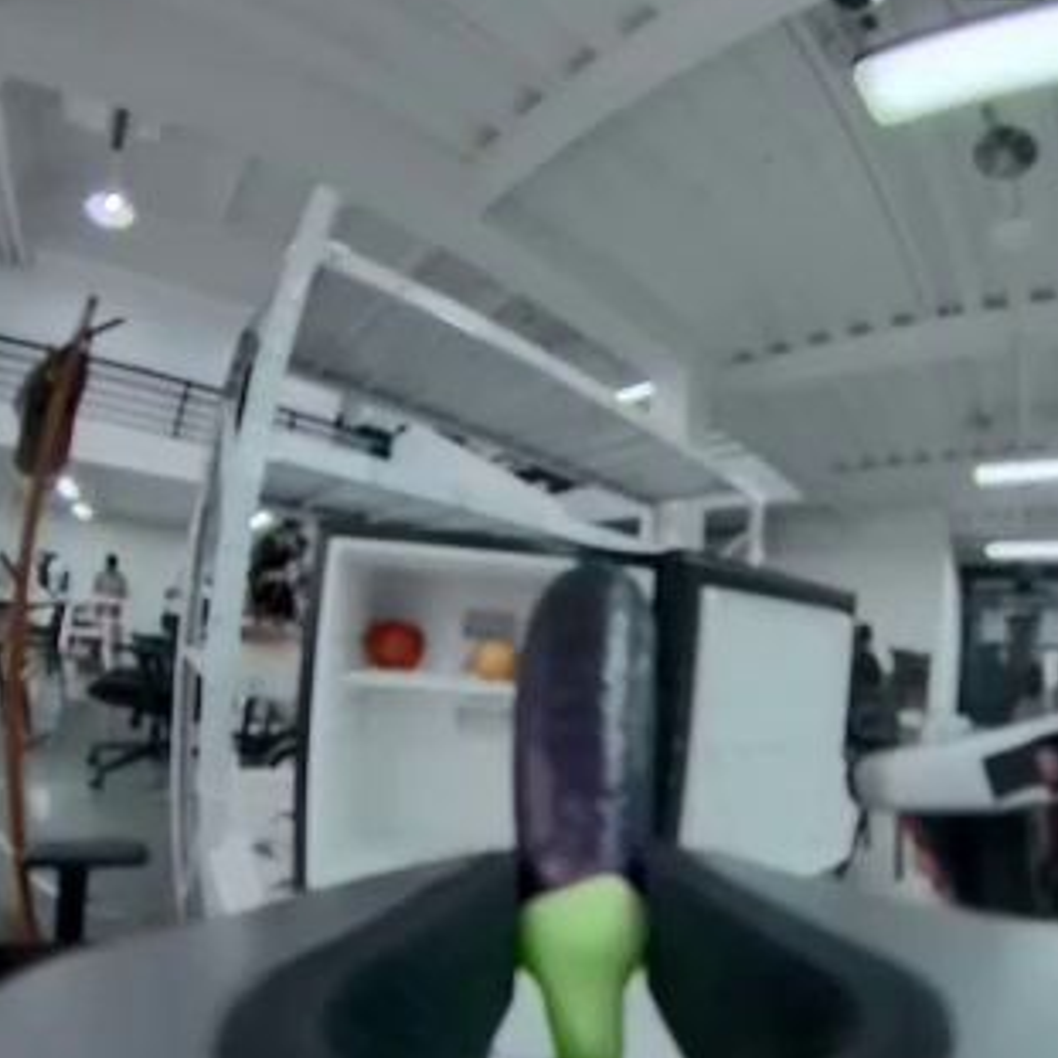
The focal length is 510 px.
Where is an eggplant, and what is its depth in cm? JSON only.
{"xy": [573, 903], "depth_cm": 10.4}
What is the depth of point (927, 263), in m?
1.78
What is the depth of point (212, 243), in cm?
346.1
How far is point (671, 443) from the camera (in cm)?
172.0
